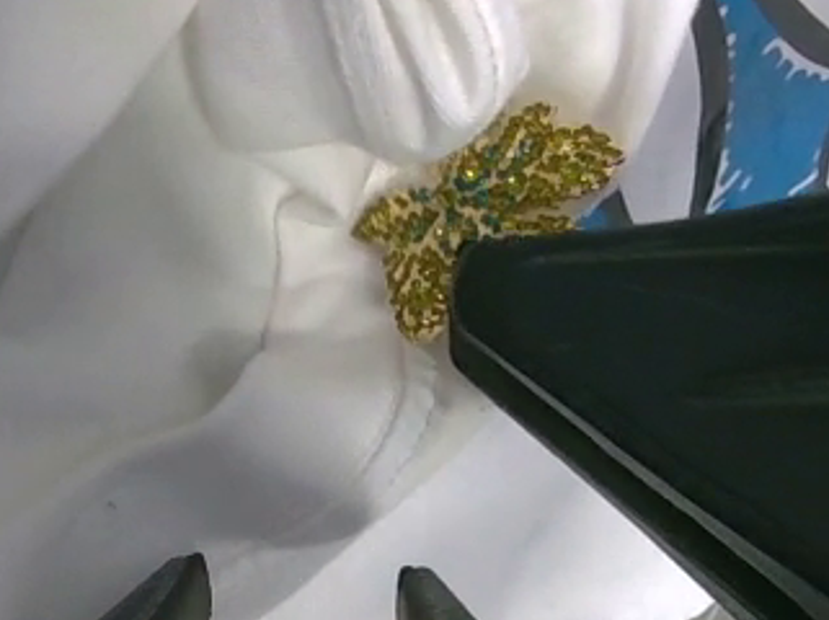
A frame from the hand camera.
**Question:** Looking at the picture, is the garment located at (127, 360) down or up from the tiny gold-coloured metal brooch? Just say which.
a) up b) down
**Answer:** b

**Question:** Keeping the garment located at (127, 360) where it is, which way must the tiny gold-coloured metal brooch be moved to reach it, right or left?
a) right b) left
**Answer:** b

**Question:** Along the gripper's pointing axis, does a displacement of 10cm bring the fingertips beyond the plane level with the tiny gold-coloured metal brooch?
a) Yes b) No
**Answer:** a

